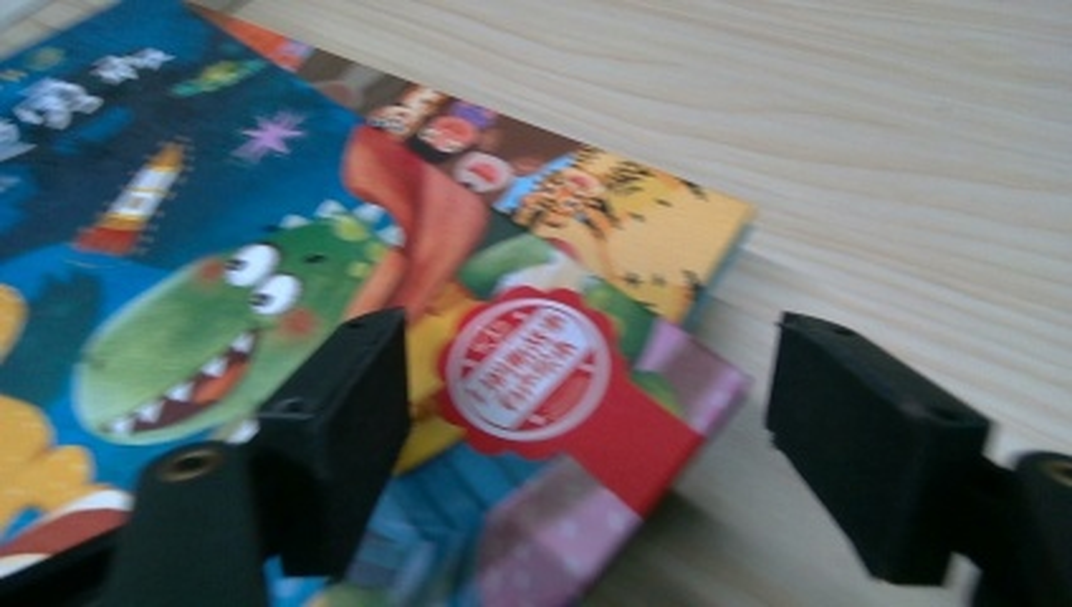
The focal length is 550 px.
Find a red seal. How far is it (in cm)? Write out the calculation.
Pixel: (544, 398)
Opposite edges: (460, 323), (672, 479)
Apparent size = √((672 - 460)² + (479 - 323)²) = 263 px
True size ≈ 5.3 cm
Depth = focal length × true size / apparent size = 550 × 5.3 / 263 = 11.1 cm
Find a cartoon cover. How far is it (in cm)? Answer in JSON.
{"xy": [226, 218], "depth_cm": 15.0}
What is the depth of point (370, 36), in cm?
25.9
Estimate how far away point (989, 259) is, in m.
0.147
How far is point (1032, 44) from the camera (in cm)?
18.7
